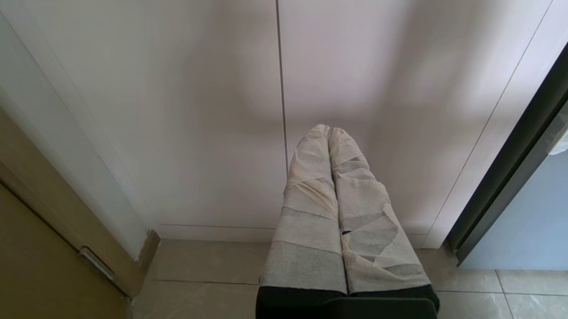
- what is distance of point [414, 228] to the camera
In cm, please.
= 109.0
- Which is closest to the camera between point [195, 66] and point [249, 149]?
= point [195, 66]
- Report the depth value at point [502, 53]. In cm, please.
= 61.2
- which one is more distant point [16, 101] or point [454, 268]
= point [454, 268]
- How far does the camera sit from point [243, 185]? In cm, please.
= 97.5
